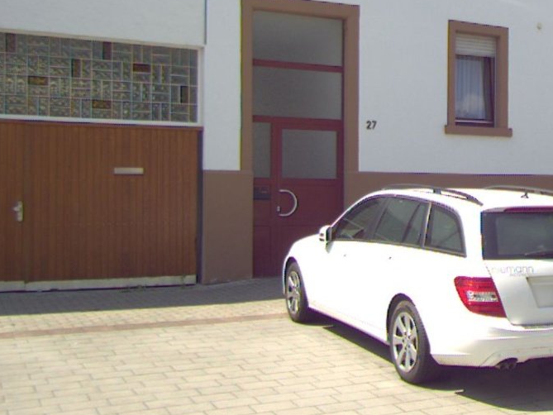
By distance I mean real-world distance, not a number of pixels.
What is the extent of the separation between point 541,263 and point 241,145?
280 inches

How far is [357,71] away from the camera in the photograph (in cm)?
1262

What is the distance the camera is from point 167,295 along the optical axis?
1054cm

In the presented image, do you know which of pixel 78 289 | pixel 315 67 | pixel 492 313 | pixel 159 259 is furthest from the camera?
pixel 315 67

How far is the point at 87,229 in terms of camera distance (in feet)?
38.3

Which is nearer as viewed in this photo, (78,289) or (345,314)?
(345,314)

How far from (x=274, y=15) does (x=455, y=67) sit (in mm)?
3387

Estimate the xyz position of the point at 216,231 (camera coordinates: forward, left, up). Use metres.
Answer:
(12.04, 0.79, -0.32)

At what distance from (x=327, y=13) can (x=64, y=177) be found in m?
4.50

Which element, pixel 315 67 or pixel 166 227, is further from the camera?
pixel 315 67

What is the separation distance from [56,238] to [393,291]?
247 inches

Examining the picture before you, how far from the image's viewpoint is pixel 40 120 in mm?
11421

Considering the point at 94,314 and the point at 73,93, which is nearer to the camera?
the point at 94,314

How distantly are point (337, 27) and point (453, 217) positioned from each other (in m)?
7.46

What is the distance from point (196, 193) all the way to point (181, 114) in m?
1.08

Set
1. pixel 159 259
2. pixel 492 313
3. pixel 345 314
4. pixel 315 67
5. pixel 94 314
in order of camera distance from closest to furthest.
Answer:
pixel 492 313 < pixel 345 314 < pixel 94 314 < pixel 159 259 < pixel 315 67

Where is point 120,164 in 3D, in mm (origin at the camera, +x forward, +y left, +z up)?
(11711, 2015, 562)

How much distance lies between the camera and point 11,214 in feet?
37.2

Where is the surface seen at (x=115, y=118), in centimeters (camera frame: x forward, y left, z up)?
(1168, 207, 115)

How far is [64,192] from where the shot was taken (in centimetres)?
1157

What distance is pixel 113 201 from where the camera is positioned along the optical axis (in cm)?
1176

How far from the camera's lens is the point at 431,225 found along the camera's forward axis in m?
5.74

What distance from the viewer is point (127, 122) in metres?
11.7
